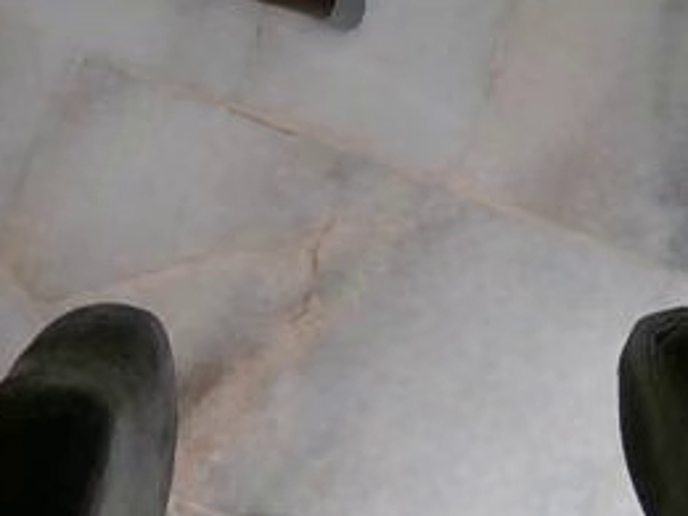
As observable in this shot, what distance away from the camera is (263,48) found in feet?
2.285

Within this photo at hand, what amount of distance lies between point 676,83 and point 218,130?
0.290m

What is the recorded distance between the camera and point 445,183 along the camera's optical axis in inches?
26.91

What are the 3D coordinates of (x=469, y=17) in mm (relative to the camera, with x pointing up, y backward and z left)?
(153, -704, -78)

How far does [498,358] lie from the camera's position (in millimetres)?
665

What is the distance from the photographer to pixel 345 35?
700mm

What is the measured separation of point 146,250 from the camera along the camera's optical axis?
2.206ft

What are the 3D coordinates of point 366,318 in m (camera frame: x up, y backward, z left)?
(-0.039, -0.667, -0.013)

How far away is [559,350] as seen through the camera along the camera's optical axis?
0.667 meters

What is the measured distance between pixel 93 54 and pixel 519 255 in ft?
0.992

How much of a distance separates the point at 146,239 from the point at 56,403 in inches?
24.11

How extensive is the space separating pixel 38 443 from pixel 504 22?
669 millimetres

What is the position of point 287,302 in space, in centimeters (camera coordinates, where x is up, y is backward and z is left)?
(-2.9, -66.8, 3.7)

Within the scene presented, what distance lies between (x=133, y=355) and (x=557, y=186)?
0.620 m

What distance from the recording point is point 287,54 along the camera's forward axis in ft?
2.284

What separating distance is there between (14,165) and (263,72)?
0.172 metres

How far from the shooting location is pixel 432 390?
66.1 cm

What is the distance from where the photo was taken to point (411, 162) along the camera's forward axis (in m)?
0.685
